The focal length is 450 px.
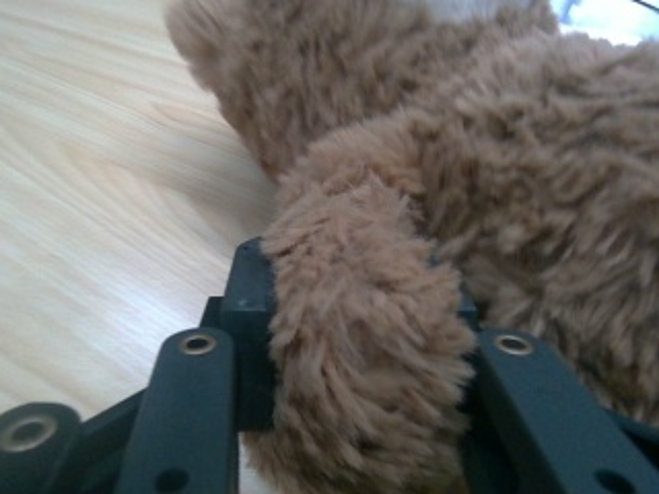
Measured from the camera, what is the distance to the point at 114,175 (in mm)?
226

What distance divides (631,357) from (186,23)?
0.18 metres

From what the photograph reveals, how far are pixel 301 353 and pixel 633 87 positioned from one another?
0.09 meters

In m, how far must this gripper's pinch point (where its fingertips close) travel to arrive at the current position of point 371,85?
0.07

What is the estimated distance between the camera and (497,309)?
0.311ft

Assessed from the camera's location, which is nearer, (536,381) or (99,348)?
(536,381)

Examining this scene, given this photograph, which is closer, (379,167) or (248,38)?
(379,167)

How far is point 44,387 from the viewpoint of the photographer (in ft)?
0.51

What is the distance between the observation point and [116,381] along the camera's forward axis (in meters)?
0.16

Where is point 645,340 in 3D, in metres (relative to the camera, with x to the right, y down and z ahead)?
(0.058, 0.017, 0.087)

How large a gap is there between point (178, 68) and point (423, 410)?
288mm

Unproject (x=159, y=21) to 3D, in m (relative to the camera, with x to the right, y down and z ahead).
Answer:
(-0.131, -0.174, 0.332)

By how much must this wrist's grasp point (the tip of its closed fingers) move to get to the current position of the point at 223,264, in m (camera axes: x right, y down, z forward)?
(-0.046, 0.001, 0.082)

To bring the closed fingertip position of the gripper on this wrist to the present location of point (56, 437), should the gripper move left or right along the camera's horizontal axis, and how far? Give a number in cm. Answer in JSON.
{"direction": "left", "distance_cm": 3.3}

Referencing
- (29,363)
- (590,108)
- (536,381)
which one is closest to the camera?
(536,381)

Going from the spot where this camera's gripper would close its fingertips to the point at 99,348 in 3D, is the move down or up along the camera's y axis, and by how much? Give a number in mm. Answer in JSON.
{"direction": "down", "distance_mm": 34}

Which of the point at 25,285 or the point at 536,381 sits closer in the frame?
the point at 536,381

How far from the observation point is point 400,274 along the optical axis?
0.249ft

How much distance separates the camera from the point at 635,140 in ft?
0.30

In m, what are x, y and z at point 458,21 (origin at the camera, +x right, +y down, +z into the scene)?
(0.038, -0.067, 0.136)

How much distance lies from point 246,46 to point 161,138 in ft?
0.33

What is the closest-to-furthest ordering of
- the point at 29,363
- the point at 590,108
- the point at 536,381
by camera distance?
the point at 536,381 → the point at 590,108 → the point at 29,363

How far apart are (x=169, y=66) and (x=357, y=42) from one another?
190 millimetres

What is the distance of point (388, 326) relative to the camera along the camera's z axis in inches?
2.80

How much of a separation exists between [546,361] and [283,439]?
0.141ft

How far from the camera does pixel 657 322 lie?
8.6 centimetres

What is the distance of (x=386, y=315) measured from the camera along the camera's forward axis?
72 millimetres
